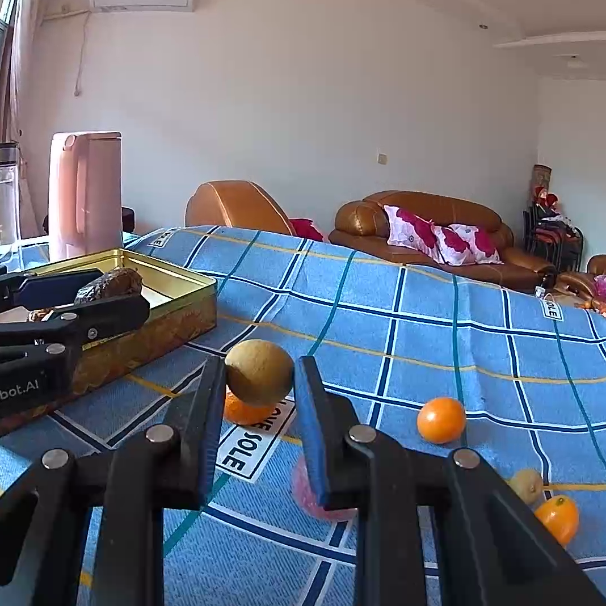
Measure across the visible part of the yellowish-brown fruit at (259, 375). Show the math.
Actual size: about 2.4 cm
Opposite edges: (259, 340), (259, 405)
Size in the image = 405 - 340 = 65 px
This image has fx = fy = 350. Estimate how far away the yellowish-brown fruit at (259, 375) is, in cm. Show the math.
Depth = focal length * actual size / size in the image = 350 * 2.4 / 65 = 12.9 cm
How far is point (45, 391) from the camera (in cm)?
10.0
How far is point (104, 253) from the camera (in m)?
0.457
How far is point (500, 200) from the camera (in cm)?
316.4
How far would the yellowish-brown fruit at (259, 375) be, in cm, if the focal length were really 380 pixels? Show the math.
Depth = focal length * actual size / size in the image = 380 * 2.4 / 65 = 14.0 cm
